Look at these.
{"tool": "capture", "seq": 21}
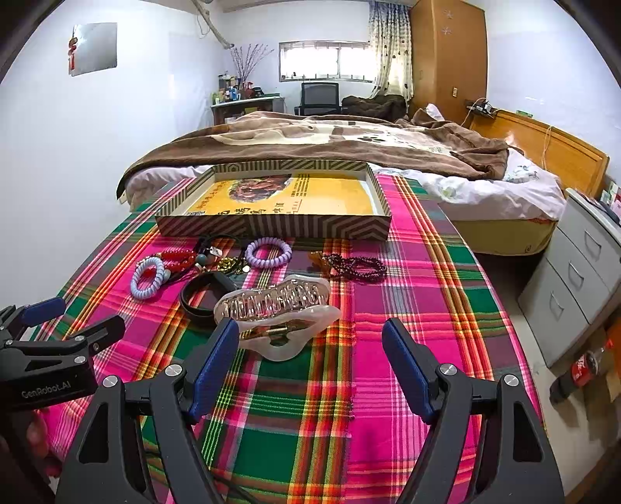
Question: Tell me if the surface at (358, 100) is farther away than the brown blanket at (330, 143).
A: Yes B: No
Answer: A

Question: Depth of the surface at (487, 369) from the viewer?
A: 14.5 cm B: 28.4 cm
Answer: A

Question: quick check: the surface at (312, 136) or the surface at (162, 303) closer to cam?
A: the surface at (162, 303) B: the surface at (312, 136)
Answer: A

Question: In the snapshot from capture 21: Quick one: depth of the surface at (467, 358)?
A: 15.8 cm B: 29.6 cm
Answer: A

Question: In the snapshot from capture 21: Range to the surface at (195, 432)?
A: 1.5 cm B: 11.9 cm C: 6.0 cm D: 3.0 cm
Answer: B

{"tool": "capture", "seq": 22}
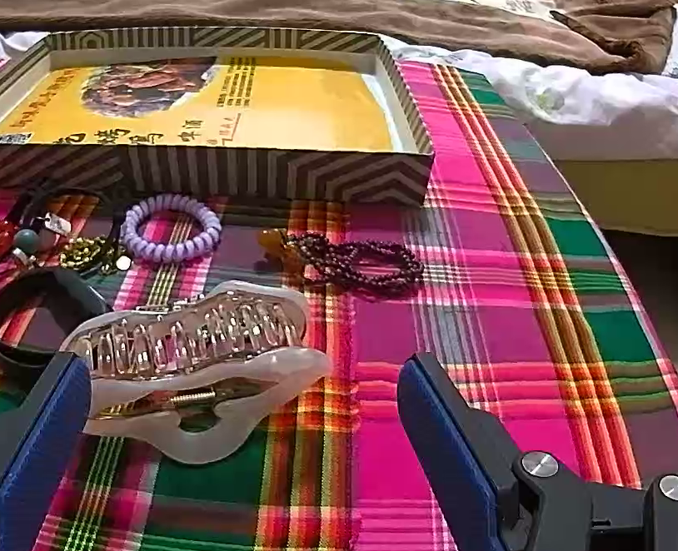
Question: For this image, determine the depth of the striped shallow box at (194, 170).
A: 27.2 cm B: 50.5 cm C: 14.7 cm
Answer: A

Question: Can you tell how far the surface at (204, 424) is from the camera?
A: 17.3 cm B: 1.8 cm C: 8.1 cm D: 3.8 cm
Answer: A

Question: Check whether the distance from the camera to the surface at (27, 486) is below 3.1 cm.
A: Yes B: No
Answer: B

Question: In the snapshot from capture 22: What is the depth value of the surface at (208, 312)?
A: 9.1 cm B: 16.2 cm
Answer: B

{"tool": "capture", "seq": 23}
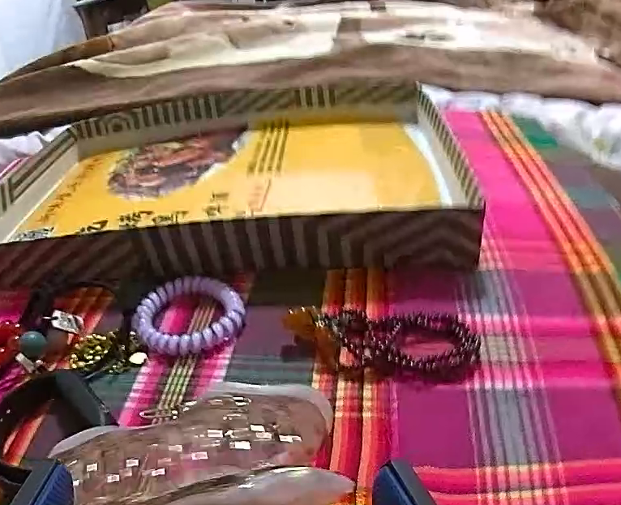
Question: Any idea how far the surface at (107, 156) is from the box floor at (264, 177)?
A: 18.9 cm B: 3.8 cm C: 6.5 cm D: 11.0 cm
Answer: A

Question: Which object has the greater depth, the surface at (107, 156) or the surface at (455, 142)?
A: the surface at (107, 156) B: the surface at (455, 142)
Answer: A

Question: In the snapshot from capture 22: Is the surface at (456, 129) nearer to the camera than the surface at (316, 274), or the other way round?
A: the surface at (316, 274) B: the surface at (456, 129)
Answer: A

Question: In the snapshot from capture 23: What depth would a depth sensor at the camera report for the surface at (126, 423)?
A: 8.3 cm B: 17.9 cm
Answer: B

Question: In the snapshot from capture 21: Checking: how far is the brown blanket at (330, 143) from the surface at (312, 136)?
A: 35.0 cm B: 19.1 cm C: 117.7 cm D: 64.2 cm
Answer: B

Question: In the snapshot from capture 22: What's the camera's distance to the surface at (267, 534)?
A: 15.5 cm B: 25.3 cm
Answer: A

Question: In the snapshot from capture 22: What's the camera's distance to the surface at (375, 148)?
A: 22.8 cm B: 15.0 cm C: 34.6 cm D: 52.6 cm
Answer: C

